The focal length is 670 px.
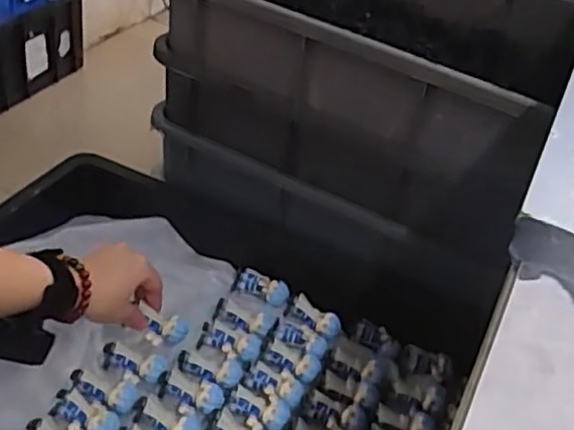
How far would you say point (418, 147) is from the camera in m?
0.638

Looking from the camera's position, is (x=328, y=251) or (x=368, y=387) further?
(x=328, y=251)

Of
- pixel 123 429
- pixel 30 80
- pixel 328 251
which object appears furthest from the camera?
pixel 30 80

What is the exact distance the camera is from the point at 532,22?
2.726 feet

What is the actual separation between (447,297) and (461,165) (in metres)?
0.142

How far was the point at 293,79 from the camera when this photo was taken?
67.4 centimetres

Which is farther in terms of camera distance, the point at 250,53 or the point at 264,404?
the point at 250,53

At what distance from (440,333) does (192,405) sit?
10.36 inches

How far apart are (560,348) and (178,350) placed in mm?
447

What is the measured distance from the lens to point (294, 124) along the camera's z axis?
700 millimetres

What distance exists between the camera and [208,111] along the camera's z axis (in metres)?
0.745

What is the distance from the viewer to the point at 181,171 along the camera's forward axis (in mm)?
778

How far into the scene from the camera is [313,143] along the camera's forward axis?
2.302ft

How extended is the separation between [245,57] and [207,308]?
0.272m

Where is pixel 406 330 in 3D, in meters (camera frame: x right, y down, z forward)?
(0.127, 0.122, 0.706)

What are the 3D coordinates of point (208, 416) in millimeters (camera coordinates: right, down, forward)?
(-71, 183, 605)

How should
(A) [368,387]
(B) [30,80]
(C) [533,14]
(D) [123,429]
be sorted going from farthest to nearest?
(B) [30,80]
(C) [533,14]
(A) [368,387]
(D) [123,429]

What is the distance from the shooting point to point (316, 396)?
63.1 centimetres

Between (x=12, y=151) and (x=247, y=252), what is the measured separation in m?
1.095

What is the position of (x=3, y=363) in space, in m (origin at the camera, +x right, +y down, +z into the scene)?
(-0.262, 0.137, 0.618)

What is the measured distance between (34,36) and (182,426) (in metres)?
1.245

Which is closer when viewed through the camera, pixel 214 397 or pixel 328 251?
pixel 214 397

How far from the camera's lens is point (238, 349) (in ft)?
2.178
